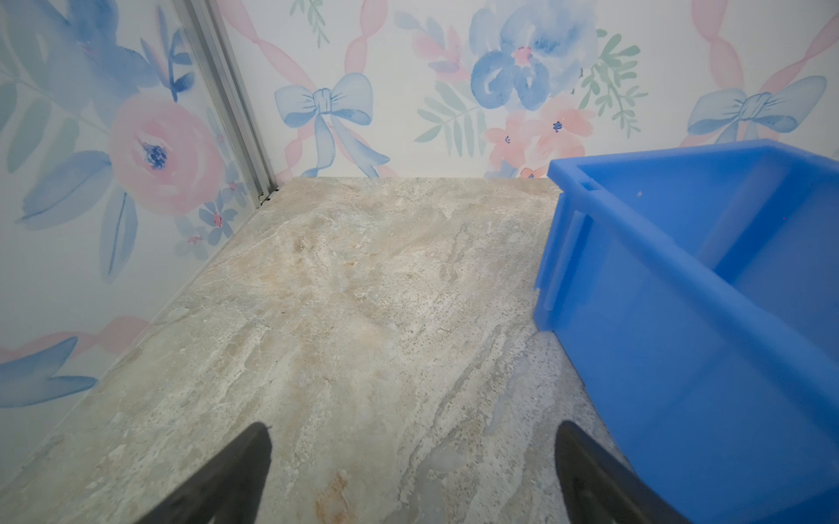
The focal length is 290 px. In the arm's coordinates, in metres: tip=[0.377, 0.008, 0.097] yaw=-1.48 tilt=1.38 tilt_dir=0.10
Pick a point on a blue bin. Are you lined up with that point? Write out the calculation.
Blue bin: pixel (688, 277)
Where the gripper would land if lowered straight down: (424, 516)
Offset right in the picture ≈ 0.102 m
Offset up in the picture ≈ 0.037 m
Picture right, in the arm's axes = (cos(yaw), sin(yaw)) = (cos(-1.48), sin(-1.48)) = (0.091, -0.996)
Picture up, in the arm's axes = (-sin(yaw), cos(yaw)) = (0.996, 0.091)
Move = offset right · picture right + offset up · picture up = 0.102 · (0.091, -0.996) + 0.037 · (0.996, 0.091) = (0.046, -0.098) m
Target = tip + move = (0.377, 0.008) + (0.046, -0.098) = (0.423, -0.090) m
Length of the move = √(0.046² + (-0.098)²) = 0.108 m
Lined up (within 0.02 m)? 0.108 ≥ 0.02, so no
